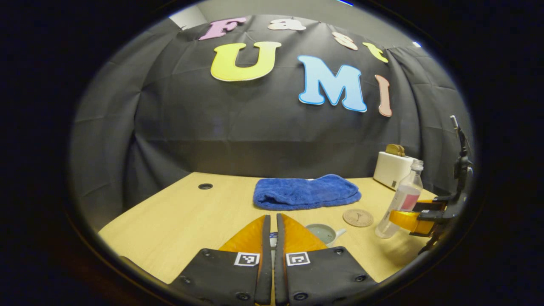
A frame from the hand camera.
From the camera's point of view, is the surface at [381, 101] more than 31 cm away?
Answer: yep
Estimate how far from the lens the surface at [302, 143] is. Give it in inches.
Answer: 23.7 in
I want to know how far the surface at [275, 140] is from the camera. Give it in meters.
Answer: 0.594 m
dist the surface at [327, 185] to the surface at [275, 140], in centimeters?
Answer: 30.8 cm
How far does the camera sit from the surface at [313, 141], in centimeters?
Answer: 60.0 cm
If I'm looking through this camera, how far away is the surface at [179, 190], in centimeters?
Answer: 40.7 cm
